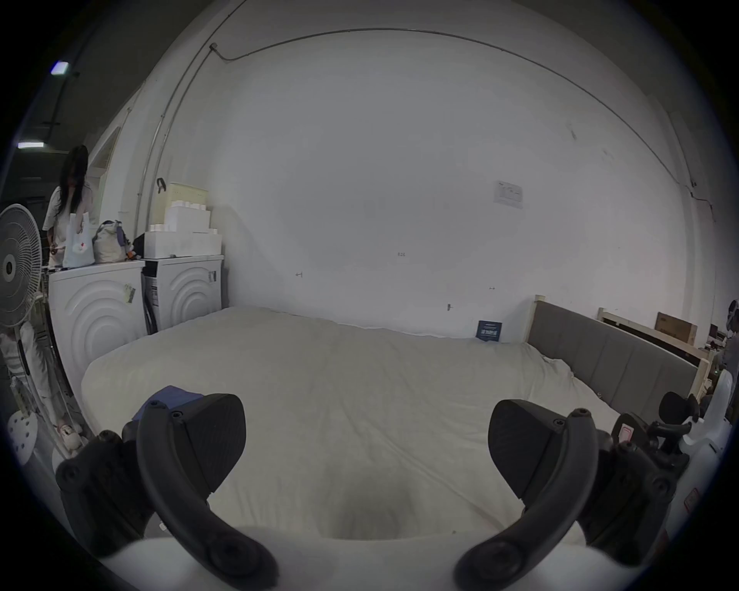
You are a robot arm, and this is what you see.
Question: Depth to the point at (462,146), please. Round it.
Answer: About 112 centimeters.

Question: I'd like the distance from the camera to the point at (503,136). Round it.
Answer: About 106 centimeters.

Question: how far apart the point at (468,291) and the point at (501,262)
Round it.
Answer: About 29 centimeters.

